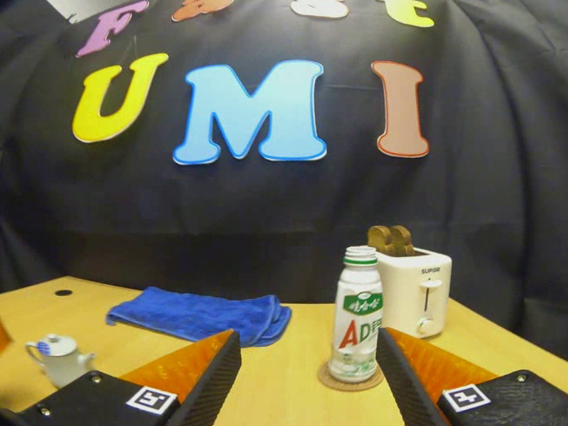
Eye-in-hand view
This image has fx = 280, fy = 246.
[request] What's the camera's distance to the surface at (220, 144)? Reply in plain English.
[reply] Somewhere near 23 inches.
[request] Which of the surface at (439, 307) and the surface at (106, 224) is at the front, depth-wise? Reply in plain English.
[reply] It looks like the surface at (439, 307) is nearer.
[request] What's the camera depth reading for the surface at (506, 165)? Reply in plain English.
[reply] The depth is 21 inches.
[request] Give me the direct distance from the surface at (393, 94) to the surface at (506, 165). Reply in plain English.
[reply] Straight line: 15 inches.
